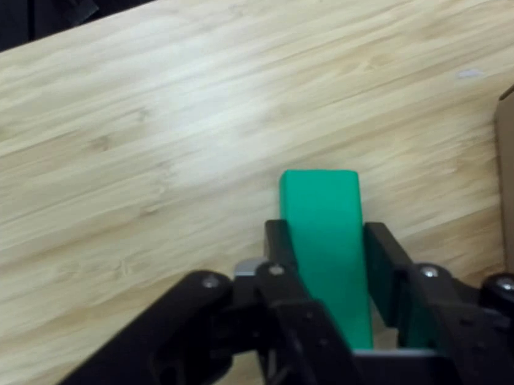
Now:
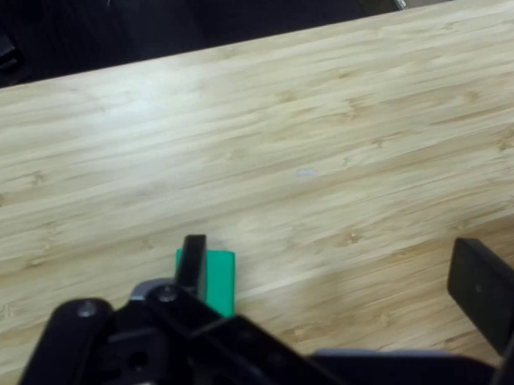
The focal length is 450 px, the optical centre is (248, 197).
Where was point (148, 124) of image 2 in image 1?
[262, 40]
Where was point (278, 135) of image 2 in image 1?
[426, 33]
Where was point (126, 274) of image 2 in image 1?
[257, 216]
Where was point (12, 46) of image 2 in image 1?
[96, 7]
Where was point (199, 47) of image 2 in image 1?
hidden
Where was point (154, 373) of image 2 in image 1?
on the gripper
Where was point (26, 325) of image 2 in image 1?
[147, 283]
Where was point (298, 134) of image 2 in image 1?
[451, 29]
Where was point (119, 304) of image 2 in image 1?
[253, 253]
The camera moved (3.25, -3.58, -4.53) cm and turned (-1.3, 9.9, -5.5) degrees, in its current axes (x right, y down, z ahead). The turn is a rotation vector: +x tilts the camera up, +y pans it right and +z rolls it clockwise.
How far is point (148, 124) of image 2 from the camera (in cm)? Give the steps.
Same point in image 1: (262, 40)
Lens distortion: small
Corrected for the turn = (262, 40) rotated by (1.3, -9.9, 5.5) degrees = (200, 26)
Parallax in y = 26 - 124 = -98 px
Pixels from centre = 26 - 197 = -171 px
Depth = (focal length × move down - pixels from centre × move ahead) / parallax = (450 × (-3.58) - (-171) × (-4.53)) / (-98) = (-1611 - 774.63) / (-98) = -2385.63 / (-98) = 24.3 cm
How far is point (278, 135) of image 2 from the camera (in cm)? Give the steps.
Same point in image 1: (426, 33)
Lens distortion: small
Corrected for the turn = (426, 33) rotated by (1.3, -9.9, 5.5) degrees = (357, 44)
Parallax in y = 44 - 135 = -91 px
Pixels from centre = 44 - 197 = -153 px
Depth = (focal length × move down - pixels from centre × move ahead) / parallax = (450 × (-3.58) - (-153) × (-4.53)) / (-91) = (-1611 - 693.09) / (-91) = -2304.09 / (-91) = 25.3 cm
